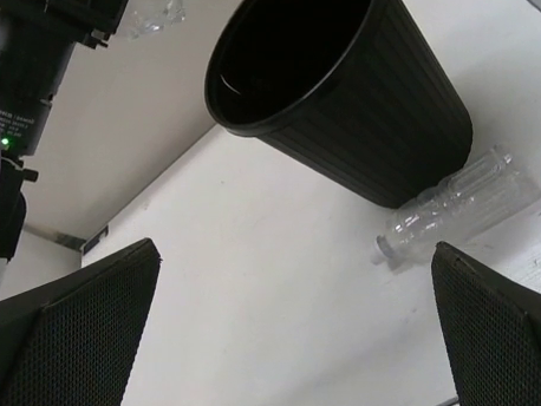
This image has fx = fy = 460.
Prompt: Which is further off, pixel x=337, y=301 or pixel x=40, y=246?
Response: Pixel x=40, y=246

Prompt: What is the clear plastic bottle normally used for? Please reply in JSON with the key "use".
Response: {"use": "holding drinks such as water"}

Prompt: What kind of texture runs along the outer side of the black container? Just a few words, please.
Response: Vertical ribs or ridges

Prompt: If I'm looking through this camera, how far away is the bin located at x=337, y=74?
Response: 39.6 centimeters

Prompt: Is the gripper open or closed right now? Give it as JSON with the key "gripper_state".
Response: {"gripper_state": "open"}

